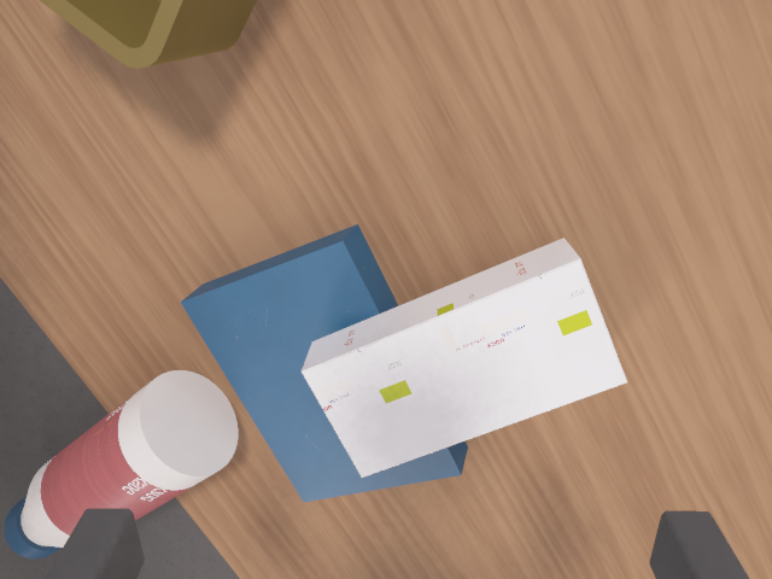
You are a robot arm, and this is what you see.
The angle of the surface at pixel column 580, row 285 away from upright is 75 deg.
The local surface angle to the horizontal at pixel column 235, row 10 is 90 deg.
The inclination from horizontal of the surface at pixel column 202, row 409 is 90 deg.
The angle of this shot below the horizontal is 59 deg.
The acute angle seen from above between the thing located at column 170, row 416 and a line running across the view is 41 deg.
